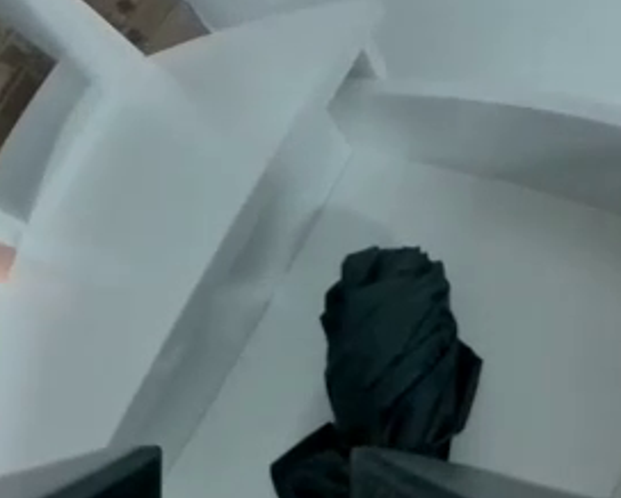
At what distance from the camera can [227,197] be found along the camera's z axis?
19.8 cm

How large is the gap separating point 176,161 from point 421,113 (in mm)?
175

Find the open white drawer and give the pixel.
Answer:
(583, 236)

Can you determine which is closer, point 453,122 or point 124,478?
point 124,478

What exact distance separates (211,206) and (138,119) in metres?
0.195

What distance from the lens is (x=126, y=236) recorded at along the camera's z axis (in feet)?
0.769

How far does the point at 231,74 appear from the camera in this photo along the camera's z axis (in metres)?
0.262

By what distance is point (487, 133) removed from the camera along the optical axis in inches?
8.05

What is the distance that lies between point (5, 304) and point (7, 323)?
0.038 m

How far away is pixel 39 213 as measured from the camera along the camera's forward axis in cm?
35.5

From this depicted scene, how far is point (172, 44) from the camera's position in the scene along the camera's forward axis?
2.322 feet

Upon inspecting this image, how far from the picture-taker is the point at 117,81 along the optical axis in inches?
16.62

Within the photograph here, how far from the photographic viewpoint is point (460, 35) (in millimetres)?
466

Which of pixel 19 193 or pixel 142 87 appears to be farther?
pixel 19 193

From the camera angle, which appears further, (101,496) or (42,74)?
(42,74)

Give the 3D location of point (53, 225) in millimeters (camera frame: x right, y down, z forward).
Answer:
(-284, -33, 323)

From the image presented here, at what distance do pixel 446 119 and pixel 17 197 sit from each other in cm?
54.6

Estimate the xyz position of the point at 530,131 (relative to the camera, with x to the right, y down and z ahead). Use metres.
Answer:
(0.128, -0.069, 0.185)
